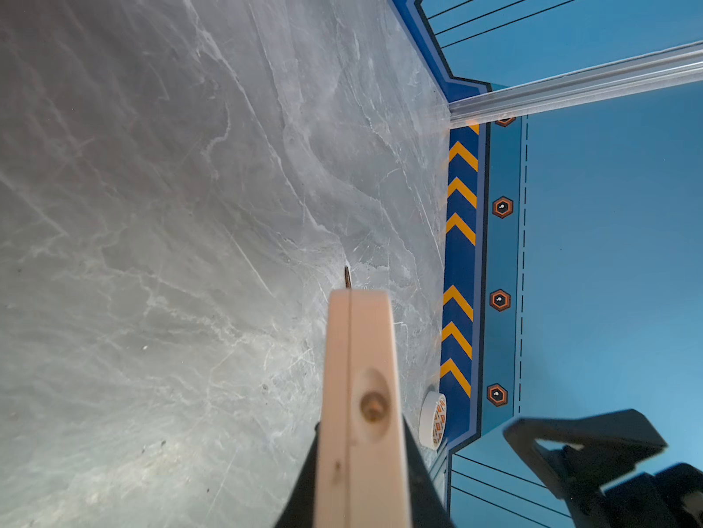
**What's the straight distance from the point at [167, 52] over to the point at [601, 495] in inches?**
13.7

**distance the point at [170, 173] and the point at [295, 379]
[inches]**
7.1

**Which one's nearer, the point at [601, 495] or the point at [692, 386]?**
point at [601, 495]

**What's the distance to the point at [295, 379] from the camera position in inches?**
10.5

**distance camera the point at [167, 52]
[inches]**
6.7

